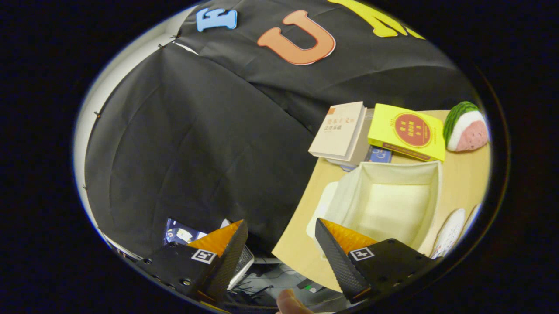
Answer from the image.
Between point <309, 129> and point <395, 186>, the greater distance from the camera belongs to point <309, 129>.
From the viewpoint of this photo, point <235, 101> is 71.3 cm away.
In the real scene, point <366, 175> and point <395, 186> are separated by 11.6 cm, point to point.
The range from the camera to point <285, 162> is 91.6 cm.
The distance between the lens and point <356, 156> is 39.7 cm.
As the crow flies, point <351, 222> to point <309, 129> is 76.2 cm.
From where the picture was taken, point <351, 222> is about 27.2 cm away.
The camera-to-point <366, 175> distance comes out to 30.9 cm.
